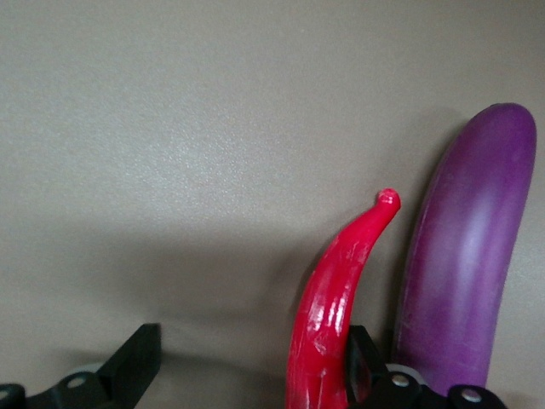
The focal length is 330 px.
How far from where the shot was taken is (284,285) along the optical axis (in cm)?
15.3

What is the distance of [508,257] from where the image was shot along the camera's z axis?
0.439ft

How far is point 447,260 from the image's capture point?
0.441 ft

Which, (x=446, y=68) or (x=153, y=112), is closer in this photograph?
(x=153, y=112)

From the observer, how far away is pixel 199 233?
146 mm

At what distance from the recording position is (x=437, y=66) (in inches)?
6.60

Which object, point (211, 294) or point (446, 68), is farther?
point (446, 68)

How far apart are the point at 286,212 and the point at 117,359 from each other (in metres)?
0.089

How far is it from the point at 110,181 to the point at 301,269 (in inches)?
3.66

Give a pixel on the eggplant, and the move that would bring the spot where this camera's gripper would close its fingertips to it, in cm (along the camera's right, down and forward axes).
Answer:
[464, 273], offset (8.7, -3.6, -3.2)

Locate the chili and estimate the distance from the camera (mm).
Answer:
(331, 307), 134 mm

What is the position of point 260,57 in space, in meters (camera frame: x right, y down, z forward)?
(-0.007, -0.070, 0.152)

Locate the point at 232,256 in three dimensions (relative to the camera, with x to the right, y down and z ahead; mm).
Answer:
(-19, 22, 149)

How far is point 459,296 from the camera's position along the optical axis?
0.433 feet

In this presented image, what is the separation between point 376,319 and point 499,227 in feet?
0.224

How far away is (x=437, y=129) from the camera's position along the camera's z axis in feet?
0.548

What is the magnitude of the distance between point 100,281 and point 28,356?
0.132 ft

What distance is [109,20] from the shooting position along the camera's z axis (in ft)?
0.465
